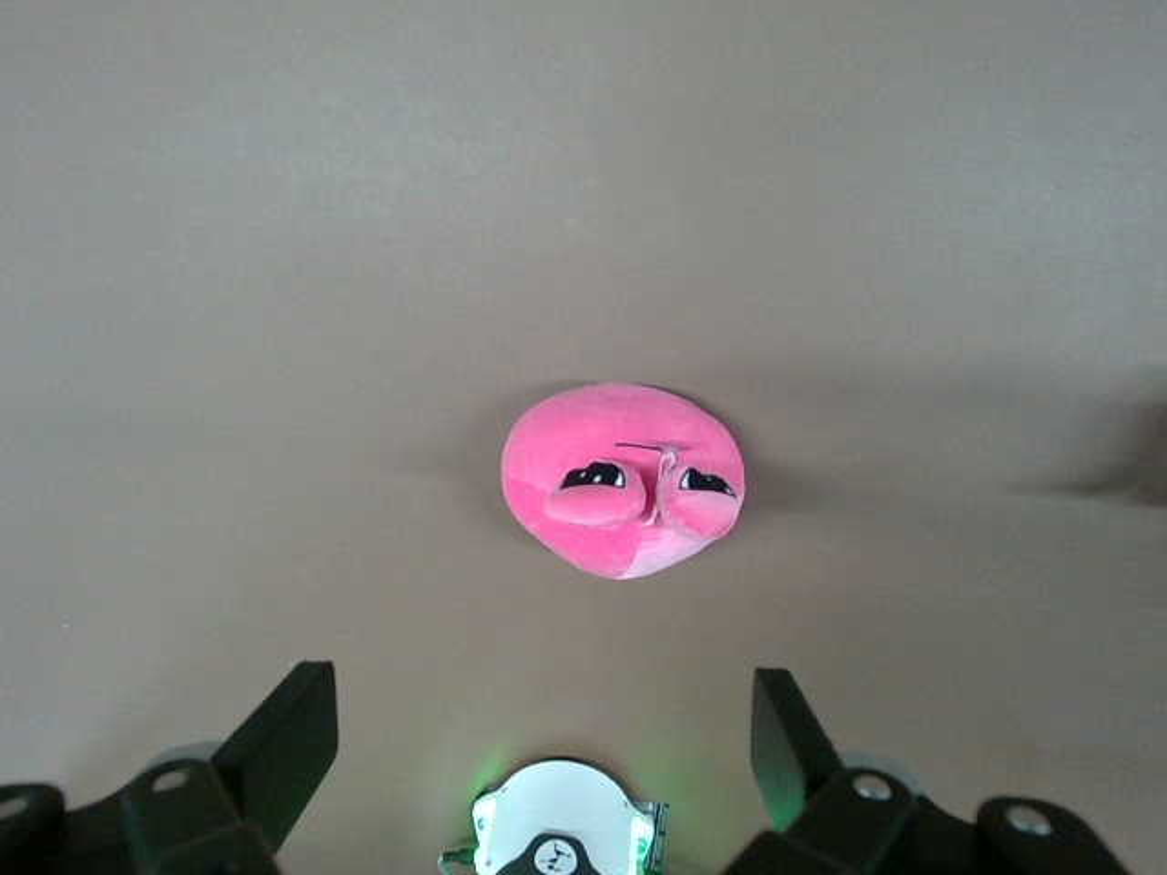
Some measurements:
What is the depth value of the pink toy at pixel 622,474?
Approximately 44.8cm
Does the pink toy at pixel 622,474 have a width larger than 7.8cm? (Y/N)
Y
